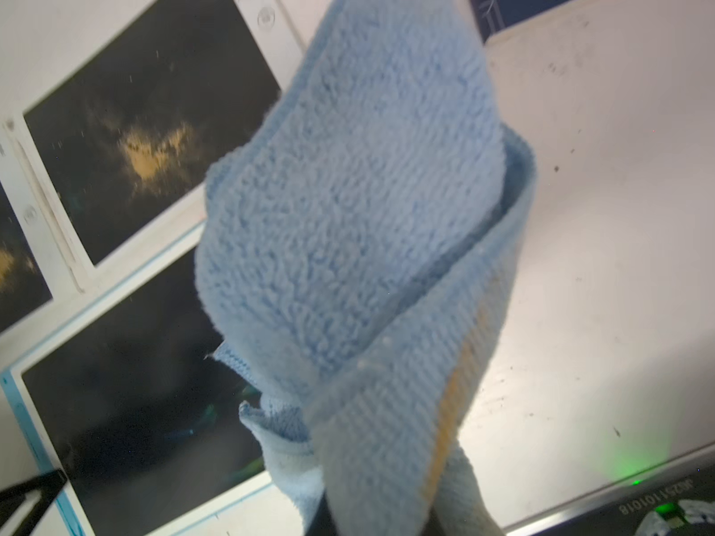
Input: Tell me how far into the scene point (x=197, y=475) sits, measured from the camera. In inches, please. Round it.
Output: about 10 inches
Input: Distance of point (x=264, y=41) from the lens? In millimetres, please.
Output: about 226 millimetres
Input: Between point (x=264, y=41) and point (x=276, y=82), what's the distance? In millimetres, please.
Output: about 30 millimetres
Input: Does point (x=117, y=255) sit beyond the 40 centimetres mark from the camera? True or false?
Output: false
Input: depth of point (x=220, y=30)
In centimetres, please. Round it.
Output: about 23 centimetres
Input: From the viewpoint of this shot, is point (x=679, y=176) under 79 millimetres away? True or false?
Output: false
